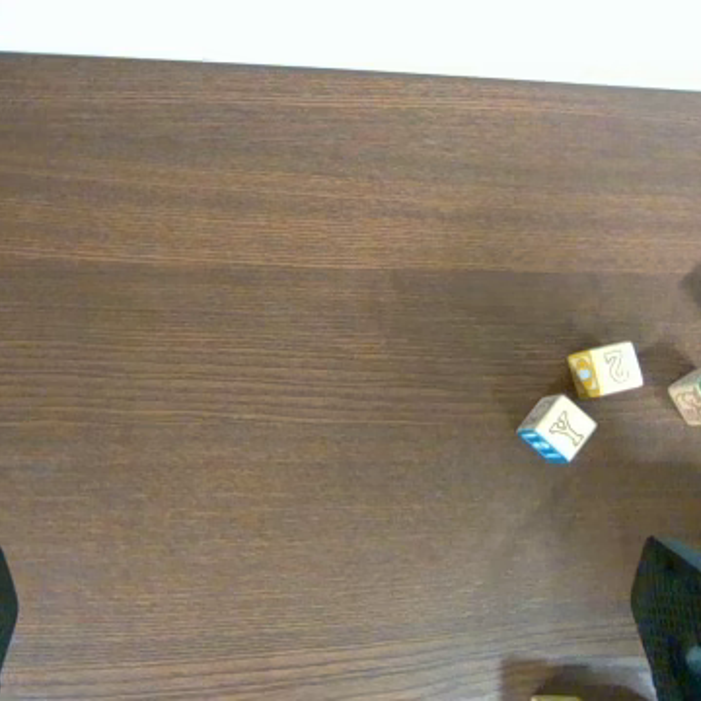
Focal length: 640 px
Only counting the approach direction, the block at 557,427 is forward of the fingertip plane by 26.4 cm.
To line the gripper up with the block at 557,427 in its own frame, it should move 14.4 cm to the right and 14.4 cm down.
